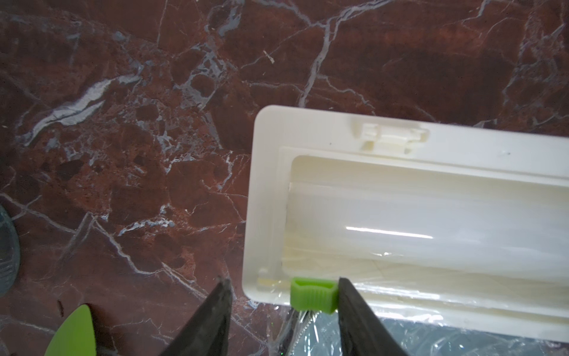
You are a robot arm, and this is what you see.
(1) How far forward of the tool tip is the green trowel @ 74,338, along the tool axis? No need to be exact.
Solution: 0.04 meters.
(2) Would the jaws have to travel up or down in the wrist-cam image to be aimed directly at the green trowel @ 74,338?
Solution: Down.
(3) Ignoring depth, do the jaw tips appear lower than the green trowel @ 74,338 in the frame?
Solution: No.
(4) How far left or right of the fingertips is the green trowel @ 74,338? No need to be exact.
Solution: Left: 0.20 meters.
